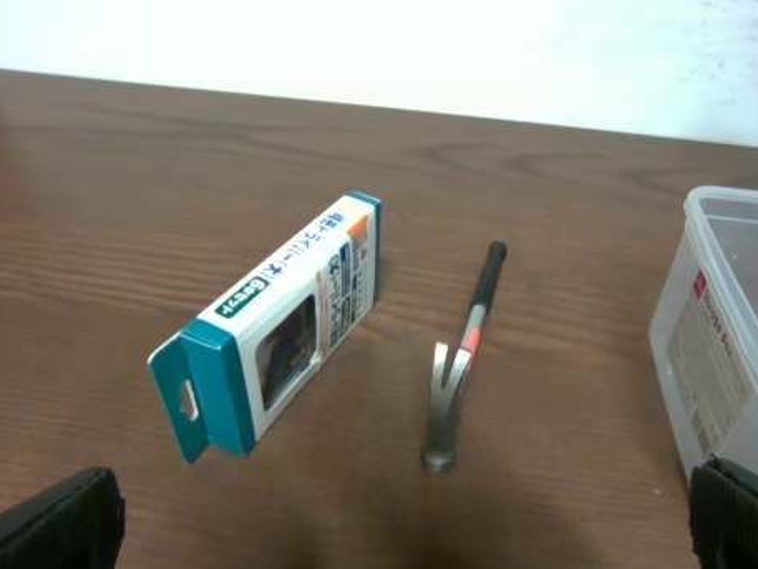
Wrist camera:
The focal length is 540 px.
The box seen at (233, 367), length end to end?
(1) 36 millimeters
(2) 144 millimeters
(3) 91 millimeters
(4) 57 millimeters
2
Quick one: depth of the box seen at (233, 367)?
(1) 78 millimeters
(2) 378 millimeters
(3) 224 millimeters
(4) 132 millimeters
3
